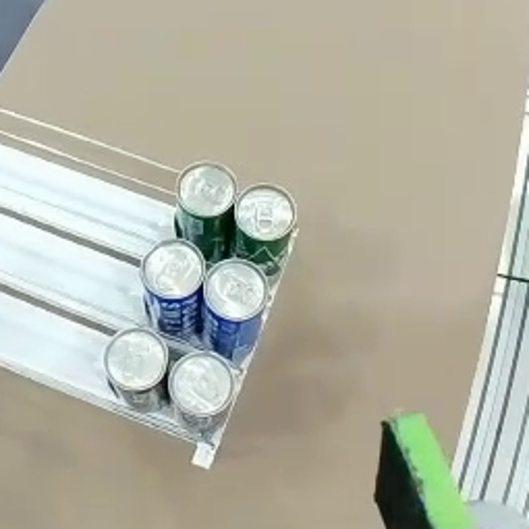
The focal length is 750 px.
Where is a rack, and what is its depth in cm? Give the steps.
Position in the image: (36, 227)
Edges: (34, 380), (134, 154)
Size in the image = √((134 − 34)² + (380 − 154)²) = 247 px
True size ≈ 25.9 cm
Distance from the camera = focal length × true size / size in the image = 750 × 25.9 / 247 = 78.6 cm
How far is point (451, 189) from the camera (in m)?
0.777
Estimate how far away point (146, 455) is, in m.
0.665
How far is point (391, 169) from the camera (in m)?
0.788
